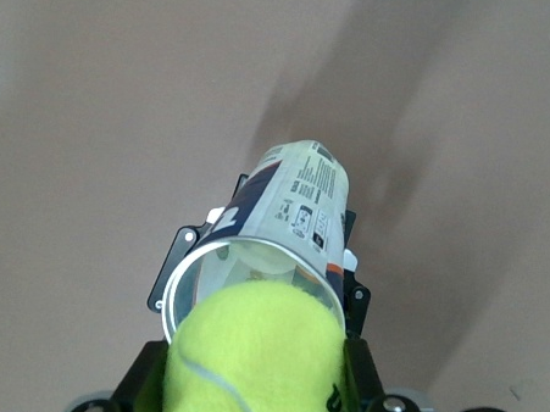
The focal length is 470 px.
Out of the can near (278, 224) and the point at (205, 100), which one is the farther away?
The point at (205, 100), it's more distant.

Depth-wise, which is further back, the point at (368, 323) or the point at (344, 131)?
That would be the point at (368, 323).

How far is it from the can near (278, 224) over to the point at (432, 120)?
They're about 253 millimeters apart.

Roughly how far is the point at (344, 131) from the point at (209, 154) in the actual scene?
I get 125 millimeters.

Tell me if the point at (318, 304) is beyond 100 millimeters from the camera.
yep

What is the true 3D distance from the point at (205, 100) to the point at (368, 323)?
Estimated: 270 millimeters.

